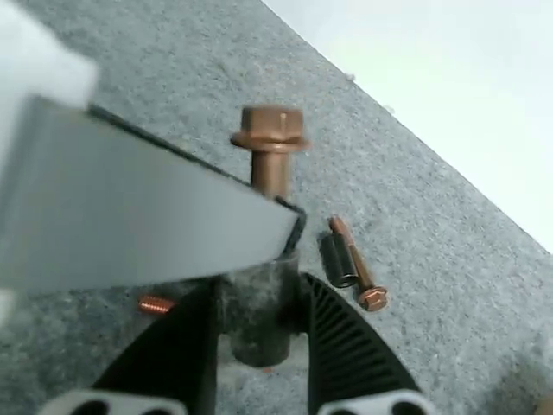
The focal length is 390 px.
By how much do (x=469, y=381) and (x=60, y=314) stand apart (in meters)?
0.242

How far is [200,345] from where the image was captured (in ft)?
0.297

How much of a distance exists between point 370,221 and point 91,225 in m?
0.276

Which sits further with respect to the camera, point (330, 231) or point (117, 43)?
point (117, 43)

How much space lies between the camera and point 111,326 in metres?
0.179

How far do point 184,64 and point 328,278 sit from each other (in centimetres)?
22.5

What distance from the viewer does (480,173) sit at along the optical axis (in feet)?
1.416

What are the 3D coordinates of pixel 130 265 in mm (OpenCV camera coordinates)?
(-25, 9, 62)

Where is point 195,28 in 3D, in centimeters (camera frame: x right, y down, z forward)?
(-9.0, -17.8, 39.0)

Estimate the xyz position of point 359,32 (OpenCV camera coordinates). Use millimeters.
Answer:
(86, -204, 455)

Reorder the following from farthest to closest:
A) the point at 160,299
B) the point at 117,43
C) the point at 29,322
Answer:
1. the point at 117,43
2. the point at 160,299
3. the point at 29,322

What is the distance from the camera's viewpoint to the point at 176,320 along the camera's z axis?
99 millimetres

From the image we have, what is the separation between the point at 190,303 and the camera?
0.352ft

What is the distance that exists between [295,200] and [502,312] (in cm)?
19.2

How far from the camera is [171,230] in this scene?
67 mm

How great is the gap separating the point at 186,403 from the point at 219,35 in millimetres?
395

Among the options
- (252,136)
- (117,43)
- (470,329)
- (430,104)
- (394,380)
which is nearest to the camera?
(394,380)

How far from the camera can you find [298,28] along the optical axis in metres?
0.496

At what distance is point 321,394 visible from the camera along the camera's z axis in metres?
0.079

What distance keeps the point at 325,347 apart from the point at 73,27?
32.9cm

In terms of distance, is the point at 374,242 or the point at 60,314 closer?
the point at 60,314

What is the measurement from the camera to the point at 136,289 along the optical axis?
0.196m

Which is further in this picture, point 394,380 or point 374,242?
point 374,242
